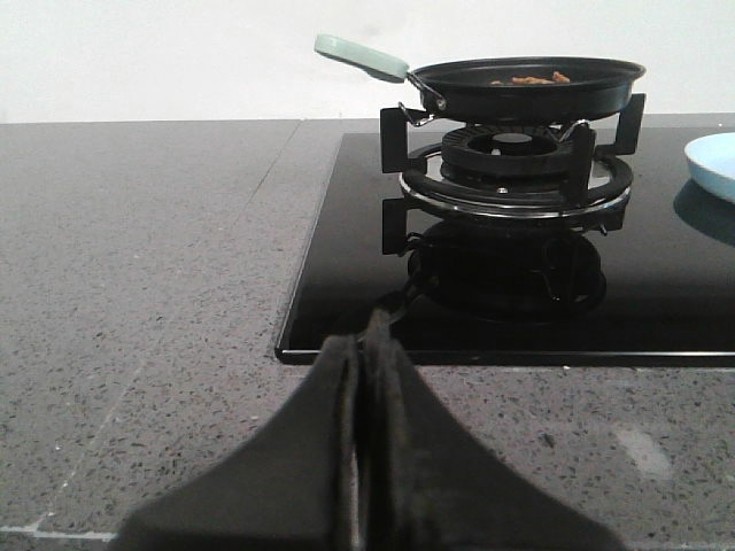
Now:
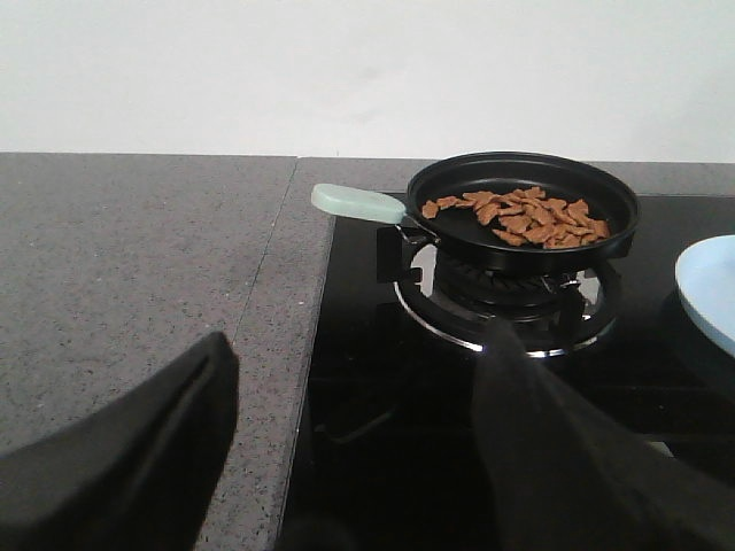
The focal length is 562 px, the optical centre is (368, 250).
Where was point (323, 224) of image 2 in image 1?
[326, 154]
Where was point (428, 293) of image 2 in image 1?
[435, 179]
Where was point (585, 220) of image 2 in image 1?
hidden
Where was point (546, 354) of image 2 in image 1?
[558, 214]
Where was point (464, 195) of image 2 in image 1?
hidden
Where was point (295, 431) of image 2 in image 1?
[300, 270]
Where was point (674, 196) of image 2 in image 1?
[677, 130]
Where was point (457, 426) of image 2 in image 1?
[470, 262]
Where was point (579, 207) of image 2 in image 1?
hidden
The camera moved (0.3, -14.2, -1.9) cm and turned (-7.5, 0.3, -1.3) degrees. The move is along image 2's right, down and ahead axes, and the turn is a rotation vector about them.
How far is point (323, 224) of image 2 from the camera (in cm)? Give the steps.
Same point in image 1: (326, 154)
Lens distortion: small
With the camera's turn undone = (326, 154) rotated by (7.5, -0.3, 1.3) degrees = (325, 75)
Shift in y = 75 - 224 = -149 px
Pixels from centre = 75 - 250 = -175 px
Depth = (focal length * move down - pixels from centre * move ahead) / shift = (562 * (-14.2) - (-175) * (-1.9)) / (-149) = (-7980.4 - 332.5) / (-149) = -8312.9 / (-149) = 55.8 cm
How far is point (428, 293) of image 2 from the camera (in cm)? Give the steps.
Same point in image 1: (435, 179)
Lens distortion: small
With the camera's turn undone = (435, 179) rotated by (7.5, -0.3, 1.3) degrees = (436, 104)
Shift in y = 104 - 293 = -189 px
Pixels from centre = 104 - 250 = -146 px
Depth = (focal length * move down - pixels from centre * move ahead) / shift = (562 * (-14.2) - (-146) * (-1.9)) / (-189) = (-7980.4 - 277.4) / (-189) = -8257.8 / (-189) = 43.7 cm
